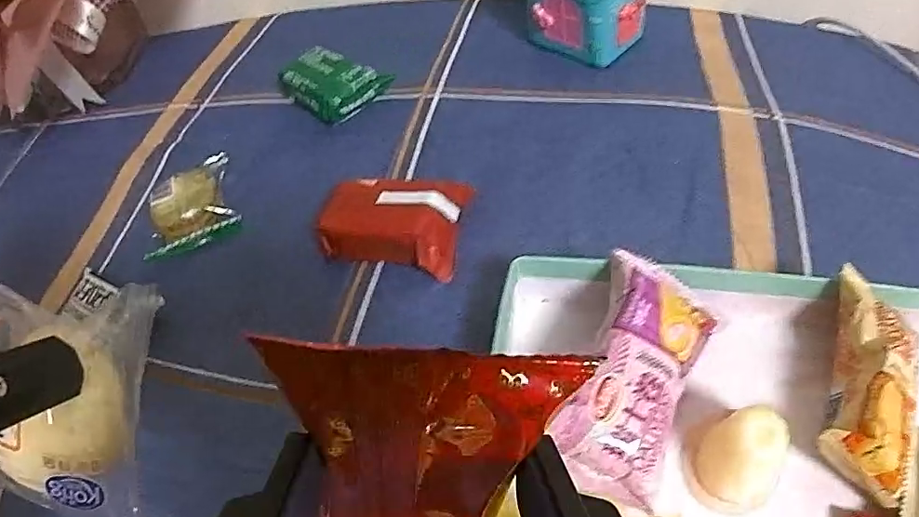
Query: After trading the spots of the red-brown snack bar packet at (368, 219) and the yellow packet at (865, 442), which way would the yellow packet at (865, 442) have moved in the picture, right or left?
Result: left
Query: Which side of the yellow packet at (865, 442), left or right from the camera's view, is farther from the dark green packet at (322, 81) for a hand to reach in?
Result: right
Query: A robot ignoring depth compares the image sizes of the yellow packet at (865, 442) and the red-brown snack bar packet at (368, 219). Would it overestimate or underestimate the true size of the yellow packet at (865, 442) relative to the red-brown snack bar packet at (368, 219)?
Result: overestimate
